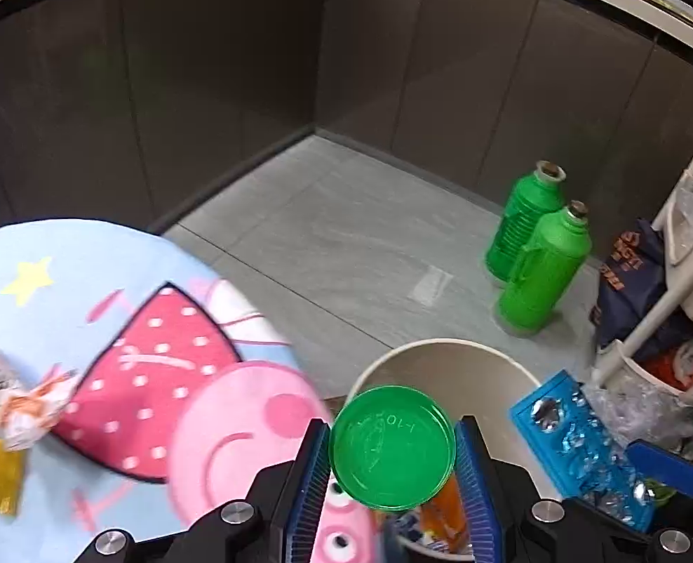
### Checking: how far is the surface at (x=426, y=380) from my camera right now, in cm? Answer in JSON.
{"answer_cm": 41.6}

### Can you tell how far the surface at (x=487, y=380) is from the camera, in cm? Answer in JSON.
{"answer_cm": 39.6}

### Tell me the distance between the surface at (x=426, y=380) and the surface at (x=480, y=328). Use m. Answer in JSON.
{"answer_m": 0.629}

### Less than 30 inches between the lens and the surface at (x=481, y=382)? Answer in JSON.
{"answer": true}

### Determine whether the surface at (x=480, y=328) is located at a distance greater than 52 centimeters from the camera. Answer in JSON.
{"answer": true}

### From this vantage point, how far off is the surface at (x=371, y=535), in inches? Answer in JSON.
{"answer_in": 7.2}

